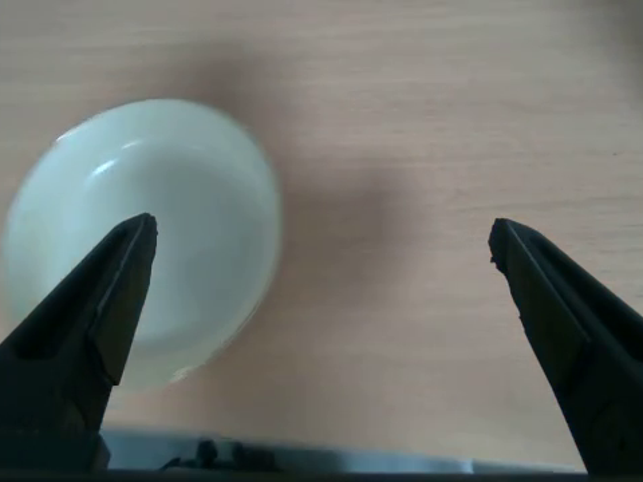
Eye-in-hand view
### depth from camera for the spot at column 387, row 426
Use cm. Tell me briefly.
20.4 cm from the camera.

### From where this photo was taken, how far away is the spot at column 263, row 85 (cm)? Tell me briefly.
I'd estimate 26.2 cm.

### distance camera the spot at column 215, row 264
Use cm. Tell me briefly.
Looks like 23.2 cm.

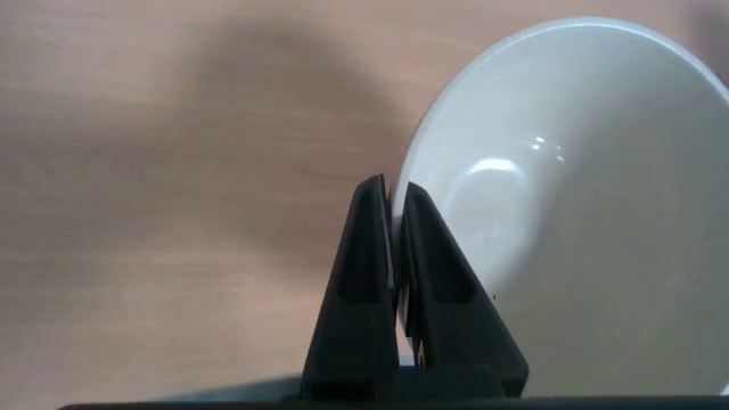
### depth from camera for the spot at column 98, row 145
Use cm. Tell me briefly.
17.3 cm from the camera.

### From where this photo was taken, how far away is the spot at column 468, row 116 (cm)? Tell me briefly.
I'd estimate 14.7 cm.

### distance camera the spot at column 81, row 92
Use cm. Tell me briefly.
Looks like 17.5 cm.

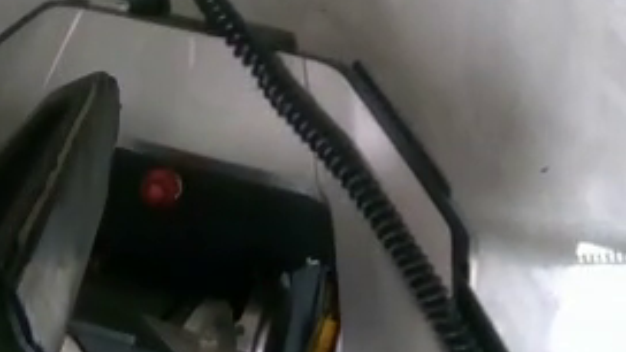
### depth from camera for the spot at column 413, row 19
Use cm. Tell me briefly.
74.5 cm from the camera.

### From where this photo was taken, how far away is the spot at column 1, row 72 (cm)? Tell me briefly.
I'd estimate 57.1 cm.

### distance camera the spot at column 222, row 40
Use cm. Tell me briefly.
Looks like 53.1 cm.

